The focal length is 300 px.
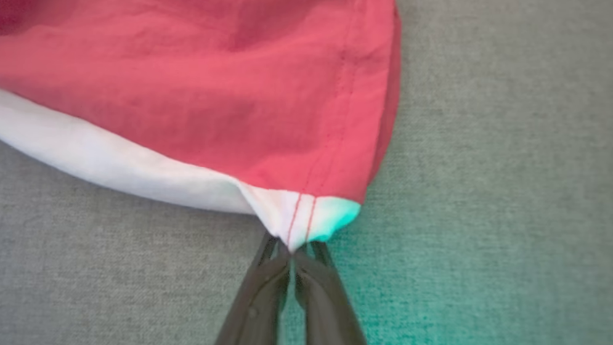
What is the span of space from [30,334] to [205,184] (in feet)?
0.25

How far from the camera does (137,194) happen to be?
0.340 feet

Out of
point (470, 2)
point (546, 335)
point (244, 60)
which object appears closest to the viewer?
point (546, 335)

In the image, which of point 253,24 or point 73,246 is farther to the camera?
point 253,24

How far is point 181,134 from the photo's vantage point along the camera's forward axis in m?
0.11

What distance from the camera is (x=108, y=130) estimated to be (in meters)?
0.11

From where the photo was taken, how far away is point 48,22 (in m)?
0.14

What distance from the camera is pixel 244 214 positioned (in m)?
0.10

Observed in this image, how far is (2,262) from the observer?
9.6 centimetres

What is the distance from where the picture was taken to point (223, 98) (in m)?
0.11

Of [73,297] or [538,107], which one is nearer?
[73,297]

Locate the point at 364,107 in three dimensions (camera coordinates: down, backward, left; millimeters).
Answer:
(-23, -112, -21)

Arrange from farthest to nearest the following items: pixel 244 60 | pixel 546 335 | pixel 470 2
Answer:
pixel 470 2 → pixel 244 60 → pixel 546 335

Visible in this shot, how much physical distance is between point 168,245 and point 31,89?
8.1 centimetres

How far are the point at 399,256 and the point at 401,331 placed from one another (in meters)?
0.02

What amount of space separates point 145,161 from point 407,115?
9.8cm

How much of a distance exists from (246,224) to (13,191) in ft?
0.30

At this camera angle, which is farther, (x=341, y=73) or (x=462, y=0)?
(x=462, y=0)

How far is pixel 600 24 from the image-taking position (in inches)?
5.77

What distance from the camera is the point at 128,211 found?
10.3 centimetres

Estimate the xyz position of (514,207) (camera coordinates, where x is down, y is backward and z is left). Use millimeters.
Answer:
(12, -106, -71)

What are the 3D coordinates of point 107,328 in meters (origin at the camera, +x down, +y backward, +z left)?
(0.050, -0.088, 0.063)
